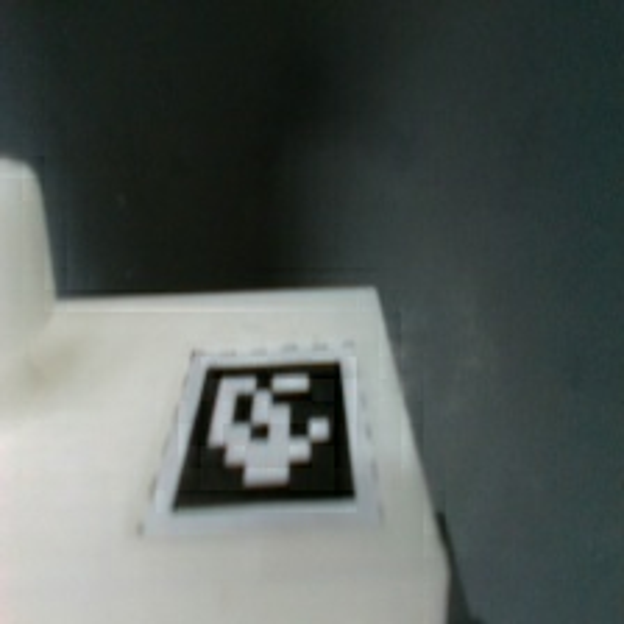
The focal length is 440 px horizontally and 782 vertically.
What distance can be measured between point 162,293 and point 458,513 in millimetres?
104

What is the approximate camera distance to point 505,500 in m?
0.150

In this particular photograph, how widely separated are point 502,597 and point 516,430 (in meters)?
0.042

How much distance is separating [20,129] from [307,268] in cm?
7.7

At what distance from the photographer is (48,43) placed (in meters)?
0.108

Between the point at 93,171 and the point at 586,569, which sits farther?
the point at 586,569

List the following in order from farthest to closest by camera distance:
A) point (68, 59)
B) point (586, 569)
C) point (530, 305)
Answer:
point (586, 569), point (530, 305), point (68, 59)

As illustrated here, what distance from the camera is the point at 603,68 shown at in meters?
0.114

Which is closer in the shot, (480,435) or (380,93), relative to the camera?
(380,93)

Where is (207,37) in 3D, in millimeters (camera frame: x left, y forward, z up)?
(27, 109, 37)

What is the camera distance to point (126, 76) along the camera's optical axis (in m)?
0.111

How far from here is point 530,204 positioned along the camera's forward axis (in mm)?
123

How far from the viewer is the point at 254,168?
118 millimetres

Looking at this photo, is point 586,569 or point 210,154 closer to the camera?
point 210,154

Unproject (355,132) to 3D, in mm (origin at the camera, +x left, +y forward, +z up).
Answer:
(-10, 116, 26)

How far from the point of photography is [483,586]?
160mm

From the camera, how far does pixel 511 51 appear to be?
112 millimetres

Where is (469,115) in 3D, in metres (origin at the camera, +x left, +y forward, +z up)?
(-0.040, 0.116, 0.028)

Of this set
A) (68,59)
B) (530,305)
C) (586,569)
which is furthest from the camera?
(586,569)

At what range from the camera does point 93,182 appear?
11.7 cm

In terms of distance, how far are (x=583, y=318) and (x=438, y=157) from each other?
0.055 meters
